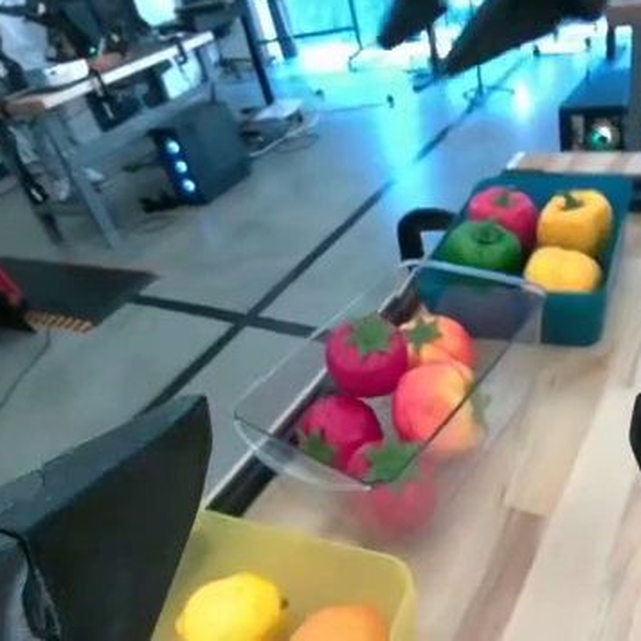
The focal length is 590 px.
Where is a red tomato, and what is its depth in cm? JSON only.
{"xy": [368, 359], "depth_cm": 46.3}
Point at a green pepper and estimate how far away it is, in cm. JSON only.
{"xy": [479, 245], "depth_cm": 60.3}
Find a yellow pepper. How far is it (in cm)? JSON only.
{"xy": [575, 220], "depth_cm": 61.0}
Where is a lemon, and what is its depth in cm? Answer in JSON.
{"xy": [236, 607], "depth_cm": 36.8}
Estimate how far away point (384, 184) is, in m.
3.214
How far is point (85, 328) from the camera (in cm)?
261.1
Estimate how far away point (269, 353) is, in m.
2.140
